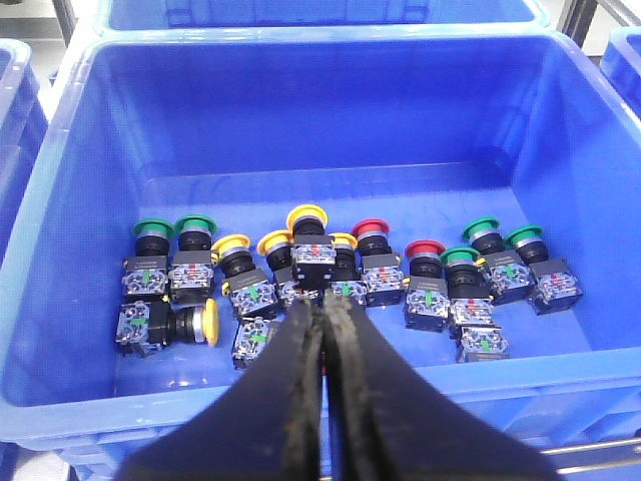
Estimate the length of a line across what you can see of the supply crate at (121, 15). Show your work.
Physical size: about 41.5 cm
Edges: (98, 16), (547, 16)
Size in pixels = 547 - 98 = 449 px
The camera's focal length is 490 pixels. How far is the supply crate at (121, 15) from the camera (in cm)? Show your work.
Distance = focal length * physical size / size in pixels = 490 * 41.5 / 449 = 45.3 cm
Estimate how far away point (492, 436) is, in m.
0.065
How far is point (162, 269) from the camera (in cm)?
42.2
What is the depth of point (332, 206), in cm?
51.8
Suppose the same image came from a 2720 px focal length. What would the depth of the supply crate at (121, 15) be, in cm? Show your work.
Distance = focal length * physical size / size in pixels = 2720 * 41.5 / 449 = 251.4 cm
